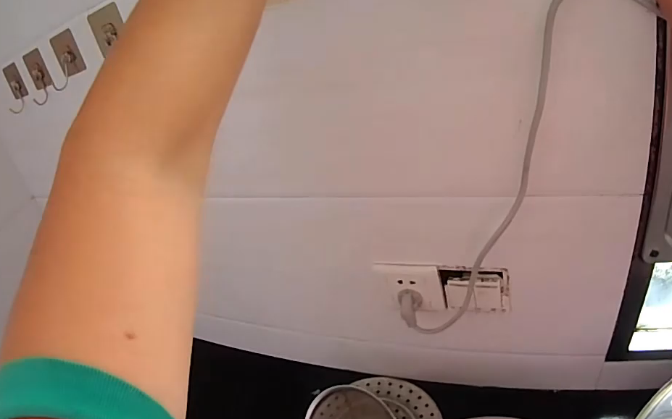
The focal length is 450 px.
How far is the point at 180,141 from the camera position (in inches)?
6.82

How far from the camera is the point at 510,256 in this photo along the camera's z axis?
48.2 centimetres

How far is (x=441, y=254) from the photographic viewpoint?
1.683ft

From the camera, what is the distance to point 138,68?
15.4 centimetres

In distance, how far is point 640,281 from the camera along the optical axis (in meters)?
0.432

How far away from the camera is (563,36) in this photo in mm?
291

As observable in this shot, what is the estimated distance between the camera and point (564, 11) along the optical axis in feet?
0.911

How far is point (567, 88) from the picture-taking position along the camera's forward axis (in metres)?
0.316

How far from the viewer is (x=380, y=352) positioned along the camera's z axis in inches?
25.89
